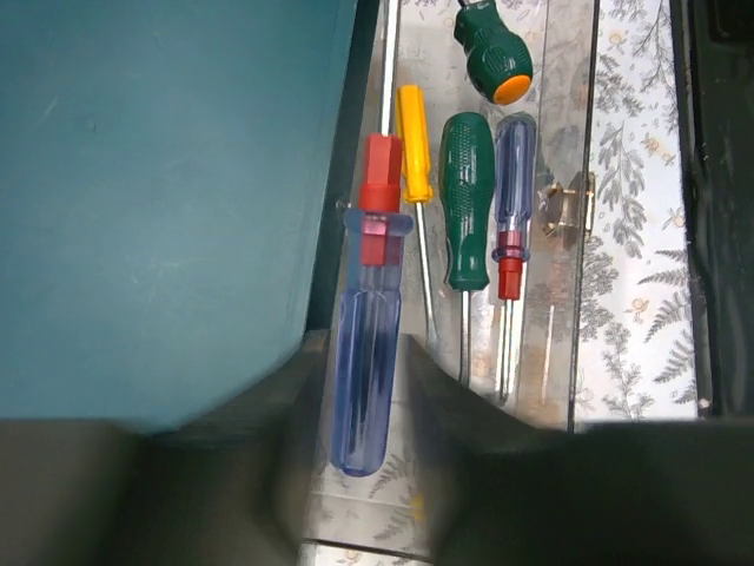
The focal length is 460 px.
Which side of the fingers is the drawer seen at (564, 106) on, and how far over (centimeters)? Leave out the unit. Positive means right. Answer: 15.8
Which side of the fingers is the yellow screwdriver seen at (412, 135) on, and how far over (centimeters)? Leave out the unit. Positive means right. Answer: 2.6
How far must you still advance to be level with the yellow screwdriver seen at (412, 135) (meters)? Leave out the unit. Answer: 0.149
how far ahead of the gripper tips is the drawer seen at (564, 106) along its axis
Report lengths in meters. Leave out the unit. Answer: 0.266
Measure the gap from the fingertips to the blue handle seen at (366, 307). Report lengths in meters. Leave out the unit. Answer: 0.016
